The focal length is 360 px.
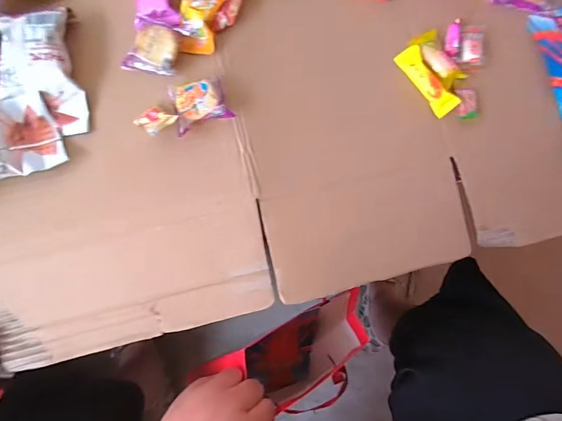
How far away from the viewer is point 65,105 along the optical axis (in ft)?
1.150

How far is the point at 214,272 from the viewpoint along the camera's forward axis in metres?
0.371

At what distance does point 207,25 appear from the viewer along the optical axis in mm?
363

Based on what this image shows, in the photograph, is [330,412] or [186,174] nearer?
[186,174]

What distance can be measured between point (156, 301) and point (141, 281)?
2.7 cm

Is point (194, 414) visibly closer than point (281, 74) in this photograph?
Yes

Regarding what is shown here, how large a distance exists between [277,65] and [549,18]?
13.21 inches

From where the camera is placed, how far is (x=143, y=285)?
354 mm

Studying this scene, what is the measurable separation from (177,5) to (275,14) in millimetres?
102

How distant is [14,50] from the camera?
0.331 metres

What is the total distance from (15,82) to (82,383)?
1.026 ft

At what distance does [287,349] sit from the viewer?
0.540 metres

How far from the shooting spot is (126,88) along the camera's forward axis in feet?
1.193

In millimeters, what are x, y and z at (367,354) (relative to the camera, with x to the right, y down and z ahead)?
(189, 317, 781)

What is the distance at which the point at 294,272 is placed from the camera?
1.220 feet

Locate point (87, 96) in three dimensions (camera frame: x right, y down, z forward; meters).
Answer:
(-0.194, -0.114, 0.355)

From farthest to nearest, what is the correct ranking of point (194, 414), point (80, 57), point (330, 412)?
point (330, 412) > point (80, 57) > point (194, 414)

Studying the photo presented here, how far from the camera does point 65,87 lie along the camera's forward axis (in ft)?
1.138

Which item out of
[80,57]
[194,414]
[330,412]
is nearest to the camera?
[194,414]

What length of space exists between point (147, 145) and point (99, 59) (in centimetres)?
10.6

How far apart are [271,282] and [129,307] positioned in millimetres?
143

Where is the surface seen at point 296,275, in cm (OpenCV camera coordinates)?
(1.6, 6.9, 37.2)
